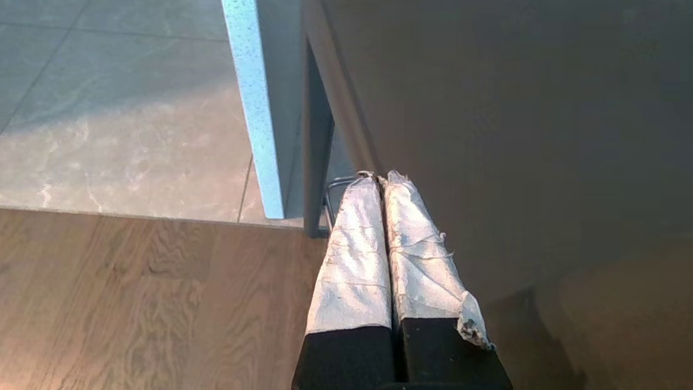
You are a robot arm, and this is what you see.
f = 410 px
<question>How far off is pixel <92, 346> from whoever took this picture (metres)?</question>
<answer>0.706 m</answer>
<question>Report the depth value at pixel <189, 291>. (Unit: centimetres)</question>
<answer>77.2 cm</answer>
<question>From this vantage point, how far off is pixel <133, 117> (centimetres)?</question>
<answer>99.9 cm</answer>
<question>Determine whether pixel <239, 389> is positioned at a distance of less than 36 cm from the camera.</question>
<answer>no</answer>
